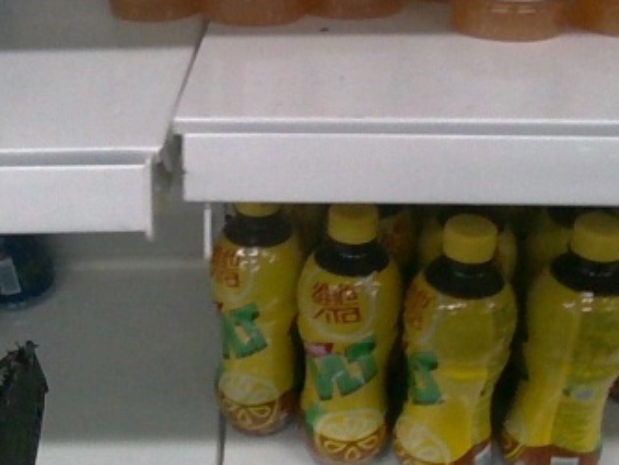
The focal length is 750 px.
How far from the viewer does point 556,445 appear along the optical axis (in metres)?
0.494

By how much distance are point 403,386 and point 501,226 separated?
126 millimetres

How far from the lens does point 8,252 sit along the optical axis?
26.22 inches

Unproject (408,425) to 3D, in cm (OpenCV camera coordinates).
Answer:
(6.5, 12.8, 50.0)

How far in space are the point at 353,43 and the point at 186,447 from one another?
32.4 cm

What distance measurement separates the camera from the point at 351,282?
451mm

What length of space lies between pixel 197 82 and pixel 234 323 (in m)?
0.202

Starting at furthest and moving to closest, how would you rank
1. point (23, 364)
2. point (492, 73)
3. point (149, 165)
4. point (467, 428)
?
point (467, 428) → point (492, 73) → point (149, 165) → point (23, 364)

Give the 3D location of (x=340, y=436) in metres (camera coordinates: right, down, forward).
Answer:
(0.020, 0.139, 0.511)

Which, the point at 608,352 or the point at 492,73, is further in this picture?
the point at 608,352

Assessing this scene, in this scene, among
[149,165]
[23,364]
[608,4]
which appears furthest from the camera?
[608,4]

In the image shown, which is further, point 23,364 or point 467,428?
point 467,428

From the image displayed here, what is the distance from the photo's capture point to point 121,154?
12.22 inches

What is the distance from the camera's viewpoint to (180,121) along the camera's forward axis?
12.12 inches

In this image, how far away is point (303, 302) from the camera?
47.4cm

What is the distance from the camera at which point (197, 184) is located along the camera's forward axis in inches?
12.15

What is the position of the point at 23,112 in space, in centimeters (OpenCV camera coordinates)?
(-13.6, -5.7, 34.5)

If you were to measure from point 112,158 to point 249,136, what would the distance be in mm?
59

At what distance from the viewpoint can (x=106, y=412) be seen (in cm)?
58.7

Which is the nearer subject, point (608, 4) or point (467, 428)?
point (608, 4)

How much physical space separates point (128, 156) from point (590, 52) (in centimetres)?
24.8

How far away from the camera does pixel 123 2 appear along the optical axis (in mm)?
470

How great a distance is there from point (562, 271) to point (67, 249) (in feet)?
1.612
